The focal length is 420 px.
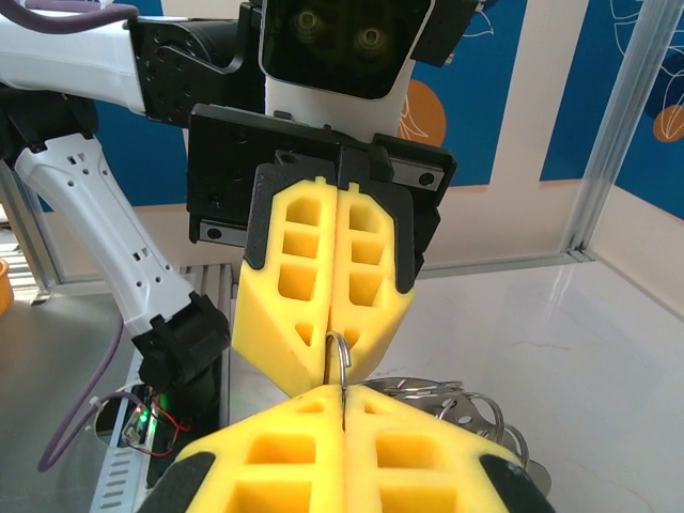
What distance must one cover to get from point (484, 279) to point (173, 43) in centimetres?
65.1

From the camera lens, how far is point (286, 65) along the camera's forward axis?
0.12 meters

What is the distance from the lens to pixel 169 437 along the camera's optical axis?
455 mm

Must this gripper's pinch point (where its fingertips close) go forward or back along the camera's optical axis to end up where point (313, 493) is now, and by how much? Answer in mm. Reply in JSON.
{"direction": "back", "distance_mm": 39}

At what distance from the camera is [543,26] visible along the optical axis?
2.163 feet

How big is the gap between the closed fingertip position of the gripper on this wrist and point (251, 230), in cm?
5.3

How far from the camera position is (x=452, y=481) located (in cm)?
5.8

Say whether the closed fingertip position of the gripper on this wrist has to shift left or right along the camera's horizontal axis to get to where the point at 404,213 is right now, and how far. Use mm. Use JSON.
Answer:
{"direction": "right", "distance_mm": 19}

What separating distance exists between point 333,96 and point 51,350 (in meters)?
0.61

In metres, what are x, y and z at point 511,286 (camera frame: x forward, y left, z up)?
(0.736, -0.301, -0.054)

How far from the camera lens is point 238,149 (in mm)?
144

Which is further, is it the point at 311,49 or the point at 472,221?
the point at 472,221

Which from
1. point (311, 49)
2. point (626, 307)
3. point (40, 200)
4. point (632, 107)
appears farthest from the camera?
point (632, 107)

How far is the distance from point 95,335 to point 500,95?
0.74 metres

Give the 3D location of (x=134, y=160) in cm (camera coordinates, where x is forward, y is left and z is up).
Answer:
(64.1, 31.6, 14.7)

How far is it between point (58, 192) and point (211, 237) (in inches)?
11.07

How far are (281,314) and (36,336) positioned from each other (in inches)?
25.56

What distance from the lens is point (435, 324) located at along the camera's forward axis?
0.65 m

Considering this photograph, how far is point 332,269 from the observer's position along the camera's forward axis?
0.12 metres

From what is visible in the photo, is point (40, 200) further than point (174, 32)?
Yes

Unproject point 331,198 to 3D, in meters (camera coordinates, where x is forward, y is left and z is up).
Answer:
(0.128, 0.002, 0.018)

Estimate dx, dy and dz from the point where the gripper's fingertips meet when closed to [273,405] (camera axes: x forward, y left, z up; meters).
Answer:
(0.413, 0.082, -0.147)

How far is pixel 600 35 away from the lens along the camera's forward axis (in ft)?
2.25

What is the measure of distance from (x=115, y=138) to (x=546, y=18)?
0.69 m

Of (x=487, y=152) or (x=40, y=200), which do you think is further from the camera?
(x=487, y=152)

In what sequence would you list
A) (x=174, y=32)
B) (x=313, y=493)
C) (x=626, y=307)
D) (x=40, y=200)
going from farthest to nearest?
(x=626, y=307) → (x=40, y=200) → (x=174, y=32) → (x=313, y=493)

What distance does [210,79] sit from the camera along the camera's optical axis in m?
0.22
